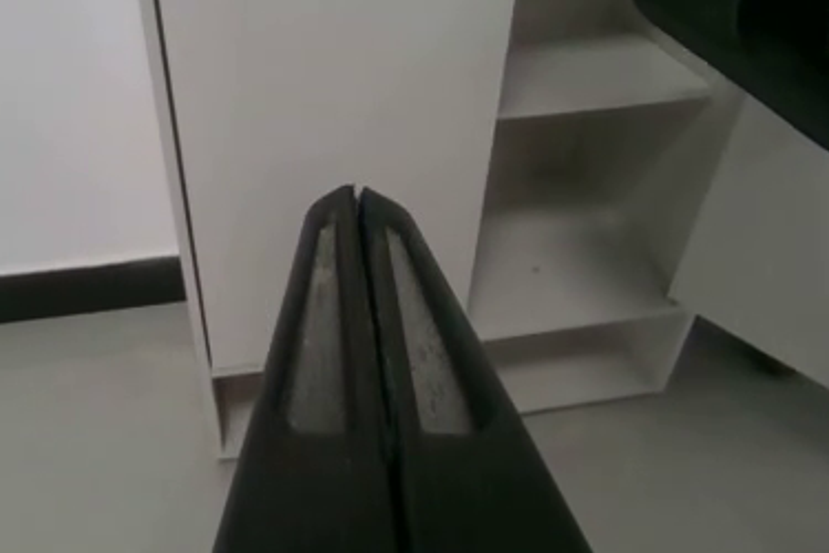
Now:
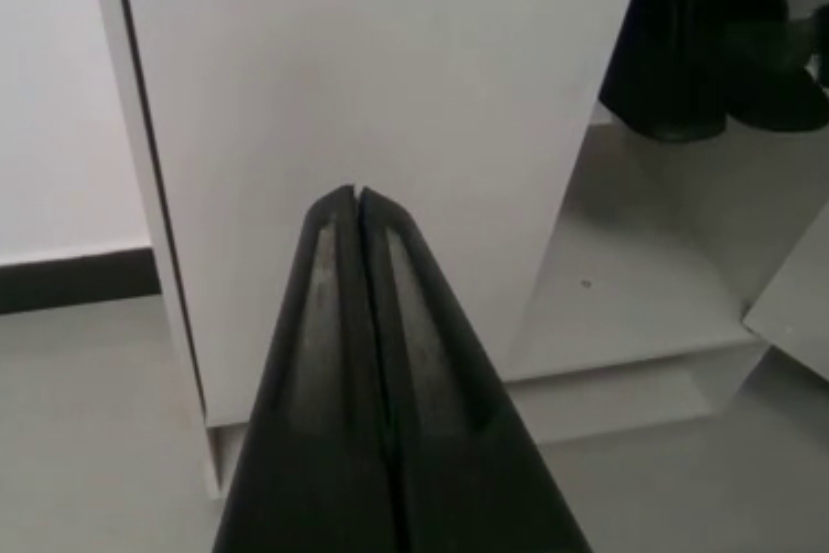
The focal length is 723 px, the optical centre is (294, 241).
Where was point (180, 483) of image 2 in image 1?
[193, 448]
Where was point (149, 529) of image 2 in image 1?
[166, 485]
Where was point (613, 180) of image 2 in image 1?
[554, 191]
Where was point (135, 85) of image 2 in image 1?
[174, 60]
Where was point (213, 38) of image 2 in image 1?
[228, 27]
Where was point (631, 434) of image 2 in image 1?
[585, 408]
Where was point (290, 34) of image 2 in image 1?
[280, 25]
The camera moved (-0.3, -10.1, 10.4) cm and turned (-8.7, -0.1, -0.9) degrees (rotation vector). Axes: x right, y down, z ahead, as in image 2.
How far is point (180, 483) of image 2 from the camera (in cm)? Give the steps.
Same point in image 1: (193, 448)
Lens distortion: small
With the camera's turn undone = (193, 448) rotated by (8.7, 0.1, 0.9) degrees = (195, 332)
Parallax in y = 332 − 483 = -151 px
Pixels from centre = 332 − 241 = 91 px
Depth = (focal length × move down − pixels from centre × move ahead) / parallax = (723 × (-10.1) − 91 × 10.4) / (-151) = (-7302.3 − 946.4) / (-151) = -8248.7 / (-151) = 54.6 cm
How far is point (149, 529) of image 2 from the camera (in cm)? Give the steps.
Same point in image 1: (166, 485)
Lens distortion: small
With the camera's turn undone = (166, 485) rotated by (8.7, 0.1, 0.9) degrees = (169, 366)
Parallax in y = 366 − 529 = -163 px
Pixels from centre = 366 − 241 = 125 px
Depth = (focal length × move down − pixels from centre × move ahead) / parallax = (723 × (-10.1) − 125 × 10.4) / (-163) = (-7302.3 − 1300) / (-163) = -8602.3 / (-163) = 52.8 cm
